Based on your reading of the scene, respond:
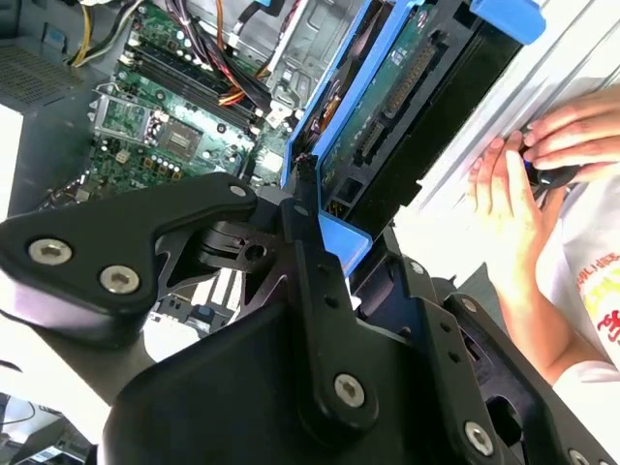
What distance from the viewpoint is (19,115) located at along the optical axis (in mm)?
305

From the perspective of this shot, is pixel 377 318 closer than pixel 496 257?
Yes

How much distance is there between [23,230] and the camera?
0.065 meters

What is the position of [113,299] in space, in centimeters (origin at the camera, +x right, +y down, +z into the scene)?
(-3.2, 1.1, 6.2)

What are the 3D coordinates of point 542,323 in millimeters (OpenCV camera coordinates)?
(351, 139, 570)

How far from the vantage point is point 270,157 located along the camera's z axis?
0.464m

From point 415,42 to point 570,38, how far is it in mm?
415

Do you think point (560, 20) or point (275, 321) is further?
point (560, 20)

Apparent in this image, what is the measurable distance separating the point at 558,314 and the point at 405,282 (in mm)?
610

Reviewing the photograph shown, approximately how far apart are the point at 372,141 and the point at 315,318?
67mm

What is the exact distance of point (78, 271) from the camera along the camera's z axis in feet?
0.208

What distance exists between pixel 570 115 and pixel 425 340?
426 millimetres

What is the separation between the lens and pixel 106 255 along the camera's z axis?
6.9cm

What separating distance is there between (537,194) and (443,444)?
0.466 meters

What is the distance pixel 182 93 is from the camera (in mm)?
421

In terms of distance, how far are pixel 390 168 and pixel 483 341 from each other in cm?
5.8

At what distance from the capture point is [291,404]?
0.064 meters

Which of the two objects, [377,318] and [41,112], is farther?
[41,112]

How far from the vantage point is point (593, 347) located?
599 mm

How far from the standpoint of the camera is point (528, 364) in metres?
0.098

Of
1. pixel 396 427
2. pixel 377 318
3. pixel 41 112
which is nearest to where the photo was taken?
pixel 396 427

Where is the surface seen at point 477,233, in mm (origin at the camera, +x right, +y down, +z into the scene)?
(224, 4, 508)

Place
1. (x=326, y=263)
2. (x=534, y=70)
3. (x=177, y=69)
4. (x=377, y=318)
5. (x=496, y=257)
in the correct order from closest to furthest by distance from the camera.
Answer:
(x=326, y=263), (x=377, y=318), (x=177, y=69), (x=534, y=70), (x=496, y=257)
